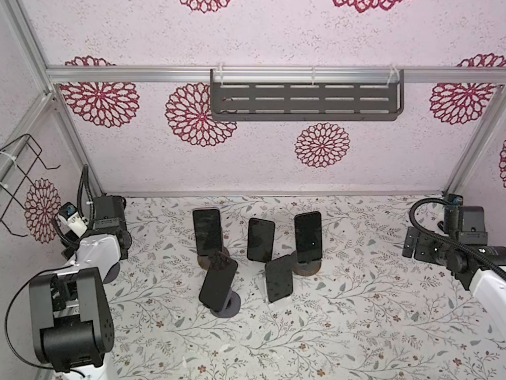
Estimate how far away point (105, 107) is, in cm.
103.5
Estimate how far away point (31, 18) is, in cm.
85.9
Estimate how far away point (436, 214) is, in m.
1.19
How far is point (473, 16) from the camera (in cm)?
86.2
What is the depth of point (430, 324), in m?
0.94
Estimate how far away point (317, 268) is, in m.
1.06
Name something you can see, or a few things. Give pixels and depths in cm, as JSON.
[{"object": "grey round stand front", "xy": [232, 304], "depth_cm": 98.4}]
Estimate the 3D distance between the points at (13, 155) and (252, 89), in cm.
57.2
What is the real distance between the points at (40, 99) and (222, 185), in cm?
56.7
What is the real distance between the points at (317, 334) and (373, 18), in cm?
76.4
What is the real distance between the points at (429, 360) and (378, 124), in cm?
65.2
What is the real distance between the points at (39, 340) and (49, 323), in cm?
2.5
